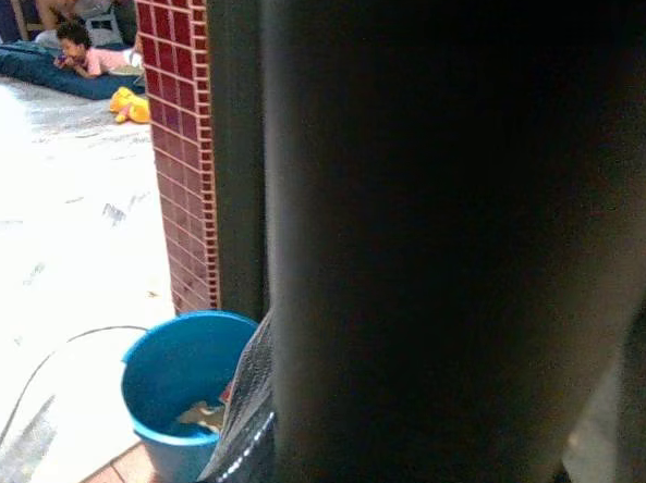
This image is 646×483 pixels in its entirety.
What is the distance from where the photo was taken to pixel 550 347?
6.5cm

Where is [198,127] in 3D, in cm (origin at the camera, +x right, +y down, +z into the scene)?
(-20.5, -18.8, 72.6)

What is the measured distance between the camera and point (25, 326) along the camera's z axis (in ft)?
3.498

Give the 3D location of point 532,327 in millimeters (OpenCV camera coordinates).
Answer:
(29, 12, 62)

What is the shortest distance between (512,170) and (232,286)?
88.9 centimetres

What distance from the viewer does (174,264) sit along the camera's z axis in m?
0.978

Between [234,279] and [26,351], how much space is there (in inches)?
21.20

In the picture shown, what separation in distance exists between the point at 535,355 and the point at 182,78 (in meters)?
0.751

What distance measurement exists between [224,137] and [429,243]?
716 millimetres

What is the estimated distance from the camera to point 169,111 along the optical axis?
0.775m

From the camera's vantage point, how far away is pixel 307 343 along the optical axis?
2.80 inches

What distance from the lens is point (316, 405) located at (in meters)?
0.074

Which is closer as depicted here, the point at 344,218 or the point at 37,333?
the point at 344,218

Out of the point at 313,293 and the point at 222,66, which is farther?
the point at 222,66

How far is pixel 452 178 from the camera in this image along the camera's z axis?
0.055 metres

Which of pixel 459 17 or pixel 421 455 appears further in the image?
pixel 421 455

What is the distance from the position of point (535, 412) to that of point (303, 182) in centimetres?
5.1

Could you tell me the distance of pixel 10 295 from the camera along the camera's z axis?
114.2cm

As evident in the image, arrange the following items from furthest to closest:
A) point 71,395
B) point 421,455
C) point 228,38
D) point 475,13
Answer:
point 71,395 > point 228,38 > point 421,455 > point 475,13

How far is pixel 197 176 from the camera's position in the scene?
784mm

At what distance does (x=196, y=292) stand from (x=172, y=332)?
0.142m

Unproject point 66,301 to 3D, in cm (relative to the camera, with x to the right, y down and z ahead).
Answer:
(-66.2, 15.6, 113.9)

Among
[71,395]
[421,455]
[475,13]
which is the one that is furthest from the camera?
[71,395]
